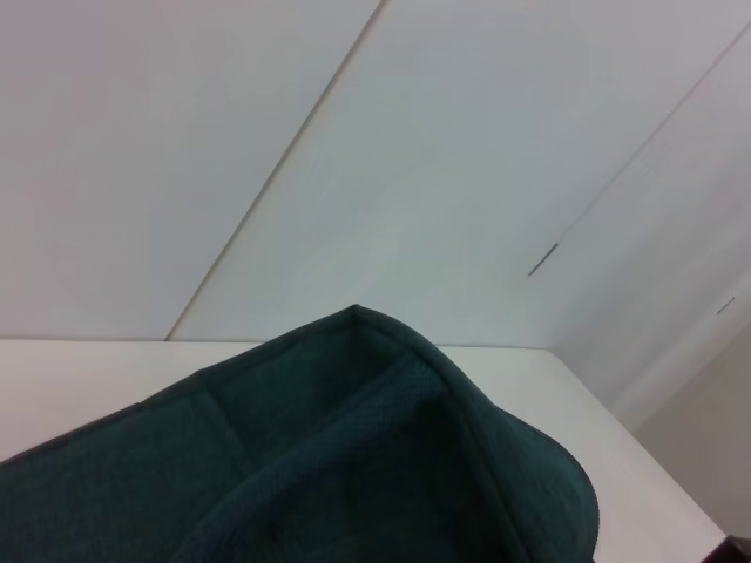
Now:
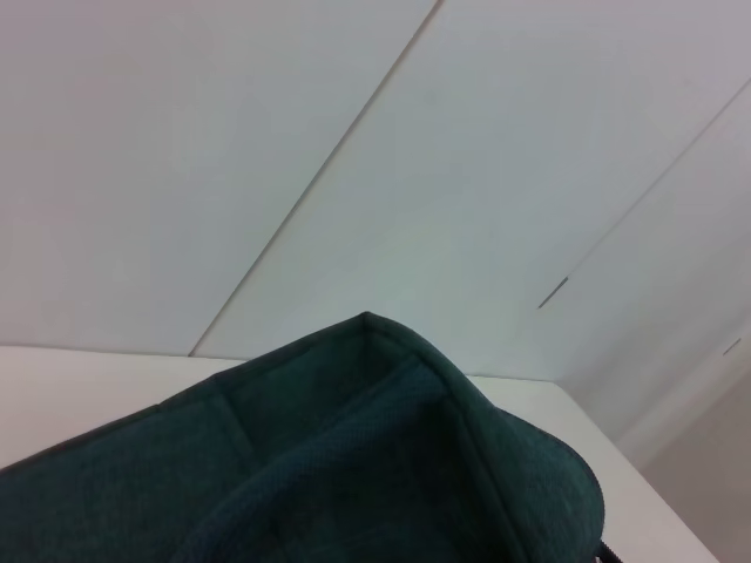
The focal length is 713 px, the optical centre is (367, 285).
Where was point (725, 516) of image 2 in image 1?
[721, 474]
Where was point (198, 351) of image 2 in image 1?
[175, 335]
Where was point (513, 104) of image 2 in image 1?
[494, 66]
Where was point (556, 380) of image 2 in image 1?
[549, 347]
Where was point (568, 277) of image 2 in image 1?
[558, 243]
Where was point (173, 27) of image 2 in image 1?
out of view
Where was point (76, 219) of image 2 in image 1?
[32, 205]
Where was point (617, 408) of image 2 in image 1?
[611, 372]
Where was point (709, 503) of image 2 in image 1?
[704, 461]
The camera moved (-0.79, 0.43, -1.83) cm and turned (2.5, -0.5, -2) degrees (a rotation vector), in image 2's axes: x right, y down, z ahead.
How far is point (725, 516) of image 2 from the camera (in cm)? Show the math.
In image 1: (721, 474)
Lens distortion: small
Corrected for the turn = (721, 474) rotated by (-2.5, 0.5, 2) degrees = (726, 521)
Disparity in y = 521 - 516 = 5 px, too small to triangulate
Depth ~ 158.1 cm
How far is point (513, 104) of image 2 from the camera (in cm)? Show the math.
In image 1: (494, 66)
Lens distortion: small
Corrected for the turn = (494, 66) rotated by (-2.5, 0.5, 2) degrees = (506, 104)
Disparity in x = 506 - 513 = -7 px, too small to triangulate
Depth ~ 47.7 cm
